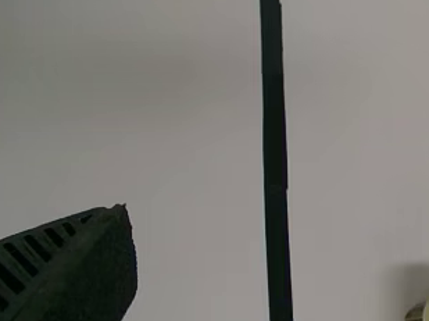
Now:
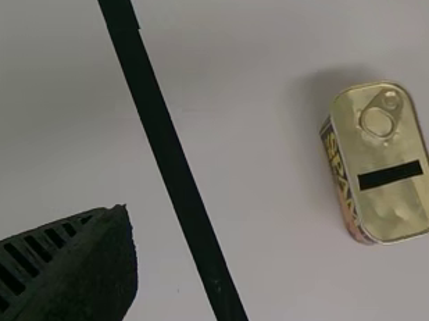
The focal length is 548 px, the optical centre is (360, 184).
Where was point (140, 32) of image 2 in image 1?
[287, 192]
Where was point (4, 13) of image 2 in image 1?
[189, 158]
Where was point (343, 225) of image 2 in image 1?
out of view
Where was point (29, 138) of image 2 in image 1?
[177, 262]
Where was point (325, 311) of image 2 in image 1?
out of view
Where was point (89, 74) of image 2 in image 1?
[237, 222]
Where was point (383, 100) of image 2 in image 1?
out of view
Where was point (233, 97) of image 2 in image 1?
[342, 269]
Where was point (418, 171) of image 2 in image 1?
out of view
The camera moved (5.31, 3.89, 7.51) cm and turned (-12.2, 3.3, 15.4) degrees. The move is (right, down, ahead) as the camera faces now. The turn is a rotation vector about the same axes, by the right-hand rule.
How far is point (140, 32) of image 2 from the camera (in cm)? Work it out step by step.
In image 1: (287, 192)
Lens distortion: small
Without the rotation = (287, 192) rotated by (12.2, -3.3, -15.4) degrees = (242, 99)
Parallax in x = 242 - 140 = 102 px
Pixels from centre = 242 - 360 = -118 px
Depth = (focal length * move right - pixels from centre * move ahead) / parallax = (548 * 5.31 - (-118) * 7.51) / 102 = (2909.88 - (-886.18)) / 102 = 3796.06 / 102 = 37.2 cm
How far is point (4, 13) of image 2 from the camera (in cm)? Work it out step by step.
In image 1: (189, 158)
Lens distortion: too large to triangulate
Depth by eye ~ 34.6 cm
